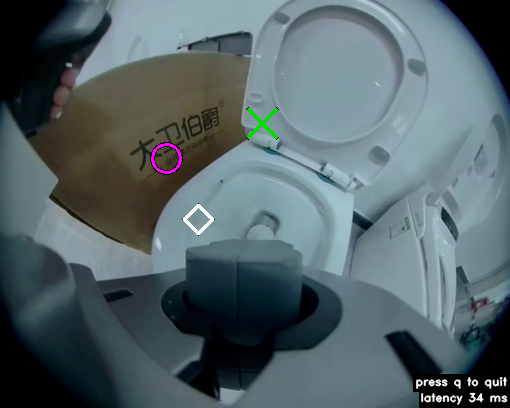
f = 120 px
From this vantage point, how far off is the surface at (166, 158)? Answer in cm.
around 32 cm
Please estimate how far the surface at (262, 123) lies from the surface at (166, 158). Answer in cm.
around 31 cm
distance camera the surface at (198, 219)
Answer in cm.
around 27 cm
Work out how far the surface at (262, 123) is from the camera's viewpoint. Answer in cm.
around 27 cm
